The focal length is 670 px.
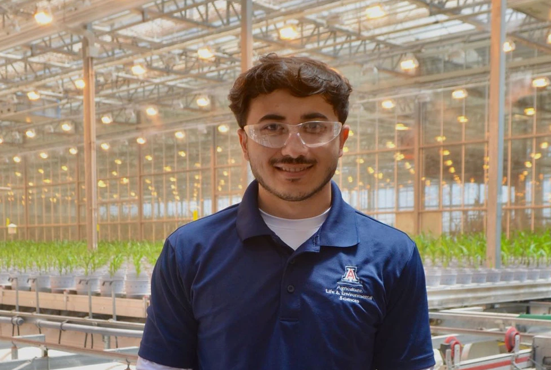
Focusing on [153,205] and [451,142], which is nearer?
[451,142]

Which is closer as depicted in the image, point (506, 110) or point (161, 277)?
point (161, 277)

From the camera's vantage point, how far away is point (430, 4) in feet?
38.0

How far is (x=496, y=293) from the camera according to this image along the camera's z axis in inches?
236

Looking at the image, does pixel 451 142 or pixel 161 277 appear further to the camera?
pixel 451 142

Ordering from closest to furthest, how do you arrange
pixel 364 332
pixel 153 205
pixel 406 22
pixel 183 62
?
pixel 364 332
pixel 406 22
pixel 183 62
pixel 153 205

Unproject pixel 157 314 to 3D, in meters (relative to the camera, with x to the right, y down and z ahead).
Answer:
(-0.20, 0.22, 1.14)

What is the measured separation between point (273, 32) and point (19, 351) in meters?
11.5

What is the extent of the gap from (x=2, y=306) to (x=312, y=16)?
7587 millimetres

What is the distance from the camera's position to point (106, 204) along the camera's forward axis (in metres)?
22.1

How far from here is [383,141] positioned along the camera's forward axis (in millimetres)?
15532

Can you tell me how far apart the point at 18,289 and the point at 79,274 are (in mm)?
927

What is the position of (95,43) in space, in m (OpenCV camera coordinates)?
(-3.29, -2.59, 12.27)

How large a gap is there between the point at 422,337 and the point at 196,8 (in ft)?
40.3

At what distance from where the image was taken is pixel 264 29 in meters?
13.7

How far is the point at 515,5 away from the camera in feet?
34.0

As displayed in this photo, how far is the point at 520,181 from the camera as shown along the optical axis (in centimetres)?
1383

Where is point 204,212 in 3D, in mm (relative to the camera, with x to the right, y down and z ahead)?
(-2035, 781, 19273)

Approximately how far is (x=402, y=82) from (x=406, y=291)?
14.4 metres

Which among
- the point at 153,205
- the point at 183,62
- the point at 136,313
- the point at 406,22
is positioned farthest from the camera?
the point at 153,205

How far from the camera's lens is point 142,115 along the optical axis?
67.1 feet

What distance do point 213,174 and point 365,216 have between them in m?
17.8

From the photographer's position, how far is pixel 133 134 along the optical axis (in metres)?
20.5
